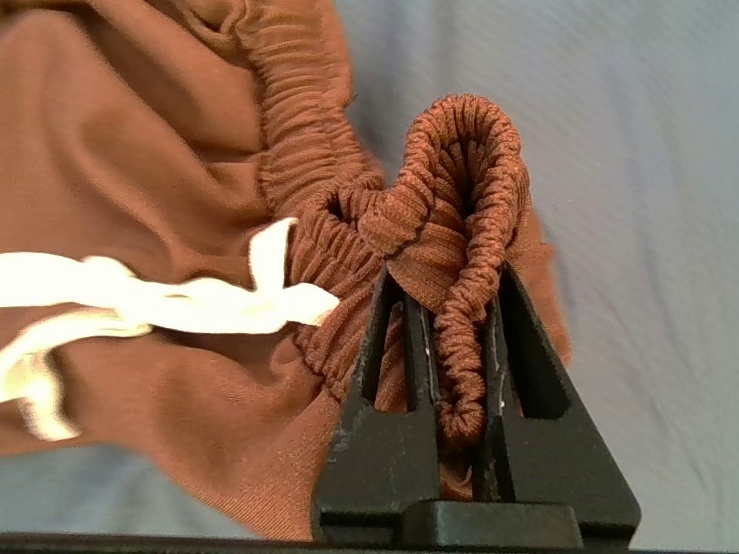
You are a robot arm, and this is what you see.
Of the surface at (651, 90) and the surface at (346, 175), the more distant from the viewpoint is the surface at (651, 90).
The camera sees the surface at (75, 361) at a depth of 7 inches.
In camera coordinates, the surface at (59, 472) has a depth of 10 inches.
